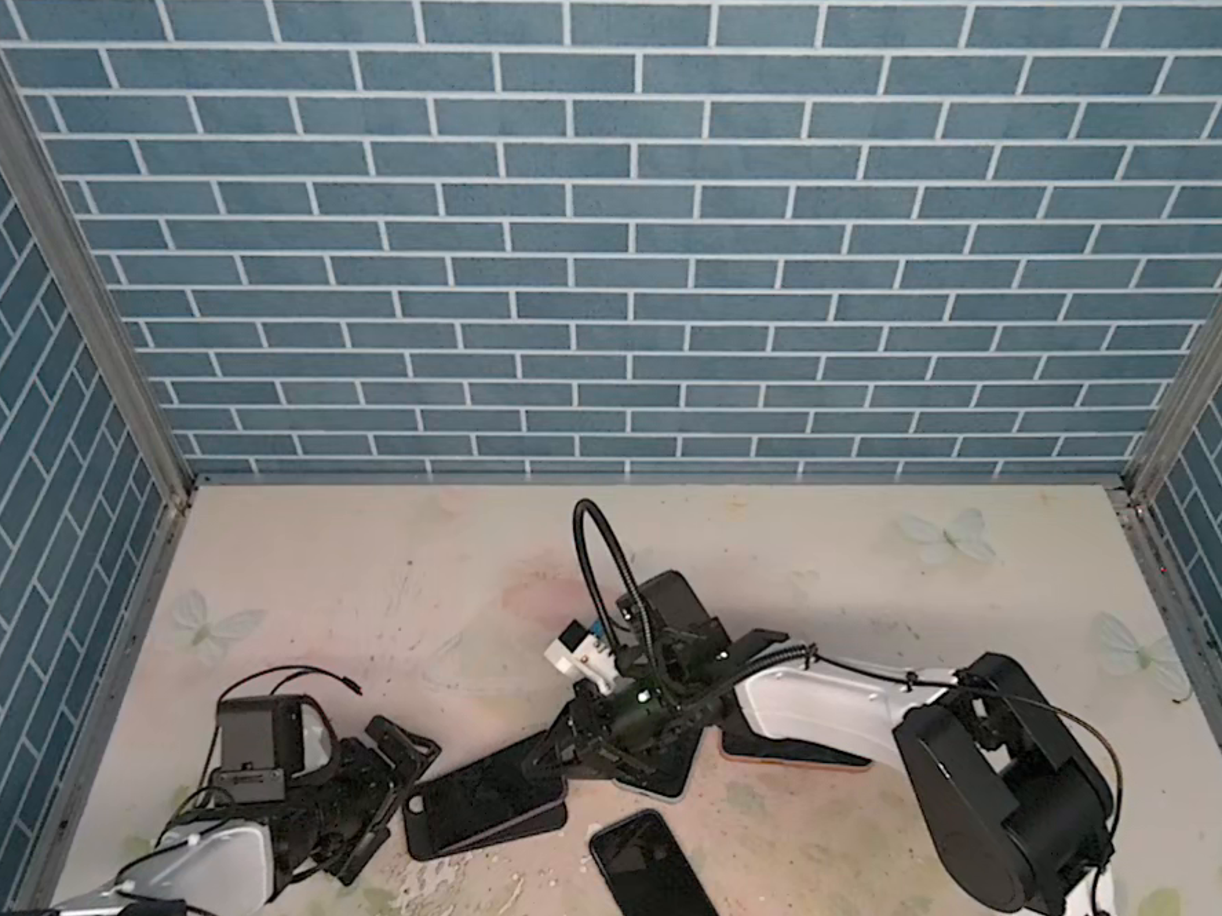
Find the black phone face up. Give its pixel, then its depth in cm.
(666, 911), 89.2 cm
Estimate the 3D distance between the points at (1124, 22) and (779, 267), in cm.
35.8
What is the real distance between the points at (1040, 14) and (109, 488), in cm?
103.8
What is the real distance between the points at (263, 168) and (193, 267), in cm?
15.0
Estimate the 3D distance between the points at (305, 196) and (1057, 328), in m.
0.800
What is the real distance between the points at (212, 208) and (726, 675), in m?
0.689
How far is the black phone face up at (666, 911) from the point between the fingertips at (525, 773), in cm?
17.4
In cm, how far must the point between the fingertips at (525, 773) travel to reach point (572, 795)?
7.2
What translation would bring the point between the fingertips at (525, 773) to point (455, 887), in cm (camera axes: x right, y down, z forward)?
-6.3, 10.2, -0.7
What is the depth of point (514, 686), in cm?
104.6
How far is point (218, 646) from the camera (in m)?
1.084
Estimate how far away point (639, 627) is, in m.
0.841
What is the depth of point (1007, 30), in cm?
86.9
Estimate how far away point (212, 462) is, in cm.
125.6
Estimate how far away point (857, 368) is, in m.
1.144
